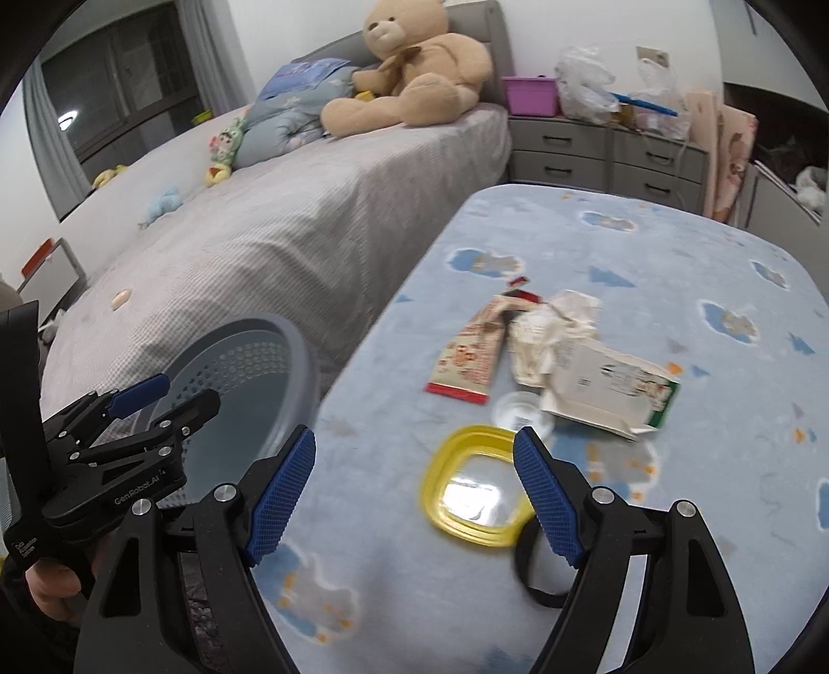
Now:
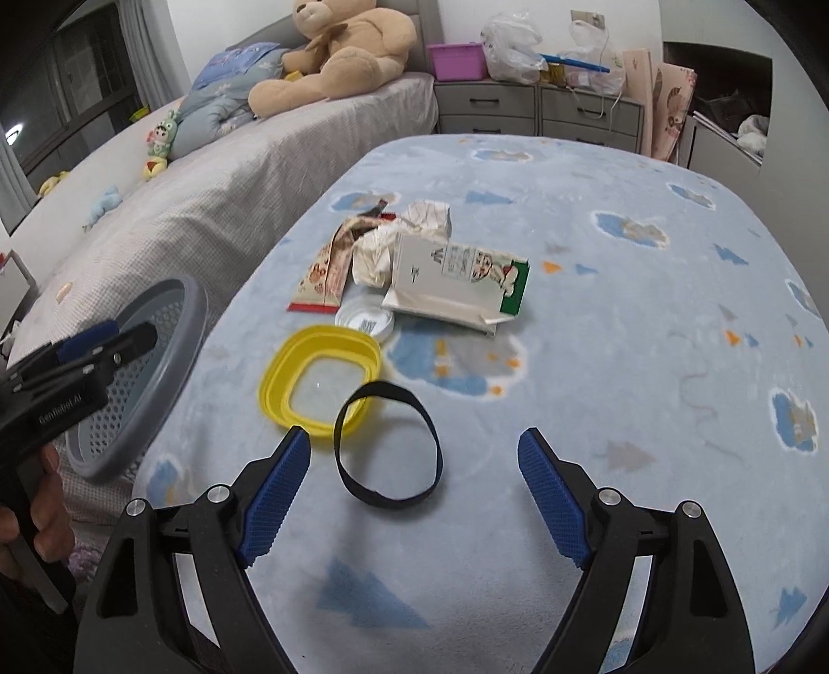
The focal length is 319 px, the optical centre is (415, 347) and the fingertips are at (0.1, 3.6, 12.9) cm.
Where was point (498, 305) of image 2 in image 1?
[645, 417]
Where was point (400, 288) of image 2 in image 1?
[564, 395]
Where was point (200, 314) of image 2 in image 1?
[313, 377]
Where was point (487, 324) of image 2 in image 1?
[632, 433]
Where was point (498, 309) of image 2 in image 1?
[643, 421]
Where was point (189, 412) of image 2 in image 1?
[311, 495]
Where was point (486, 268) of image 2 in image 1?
[644, 385]
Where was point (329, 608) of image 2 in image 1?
out of view
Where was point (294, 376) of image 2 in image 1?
[448, 473]
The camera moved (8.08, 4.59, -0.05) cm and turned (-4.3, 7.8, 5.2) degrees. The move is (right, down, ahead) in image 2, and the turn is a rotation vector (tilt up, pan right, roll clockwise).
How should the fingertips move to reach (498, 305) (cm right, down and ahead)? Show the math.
Same point in image 1: (645, 417)
Lens distortion: too large to triangulate
Depth by eye ≈ 18.7 cm
Right of the camera = (x - centre x) · depth / focal length = (498 - 415) · 18.7 / 319 = 4.9 cm
Down from the camera = (y - centre y) · depth / focal length = (305 - 347) · 18.7 / 319 = -2.5 cm
Offset = (right, down, depth) - fingertips = (4.9, -2.5, 18.7) - (0.1, 3.6, 12.9) = (4.8, -6.1, 5.8) cm
Between the fingers? no
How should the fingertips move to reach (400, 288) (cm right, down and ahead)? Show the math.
Same point in image 1: (564, 395)
Lens distortion: too large to triangulate
Depth by eye ≈ 19.7 cm
Right of the camera = (x - centre x) · depth / focal length = (400 - 415) · 19.7 / 319 = -0.9 cm
Down from the camera = (y - centre y) · depth / focal length = (288 - 347) · 19.7 / 319 = -3.6 cm
Offset = (right, down, depth) - fingertips = (-0.9, -3.6, 19.7) - (0.1, 3.6, 12.9) = (-1.0, -7.2, 6.8) cm
Between the fingers? no
